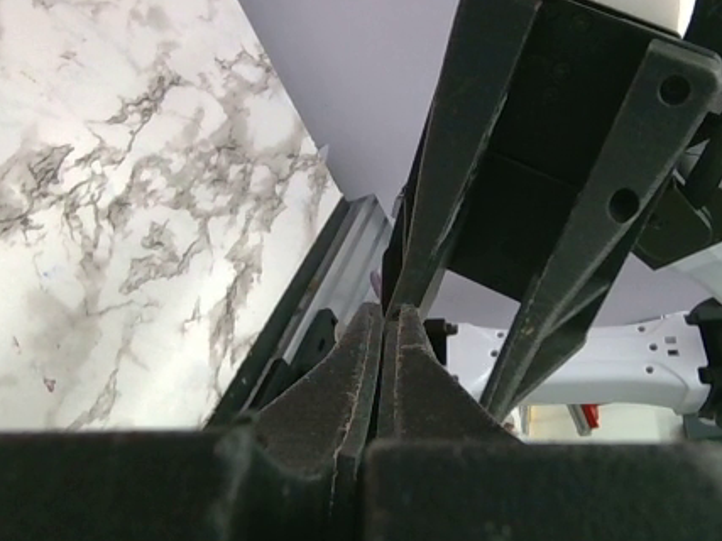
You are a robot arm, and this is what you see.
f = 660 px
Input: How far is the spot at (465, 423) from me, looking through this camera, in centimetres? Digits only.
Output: 8.2
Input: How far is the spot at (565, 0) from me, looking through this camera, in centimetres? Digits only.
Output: 16.9
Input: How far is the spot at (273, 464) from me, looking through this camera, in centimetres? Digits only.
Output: 4.2
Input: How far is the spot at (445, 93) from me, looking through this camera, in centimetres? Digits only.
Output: 17.9
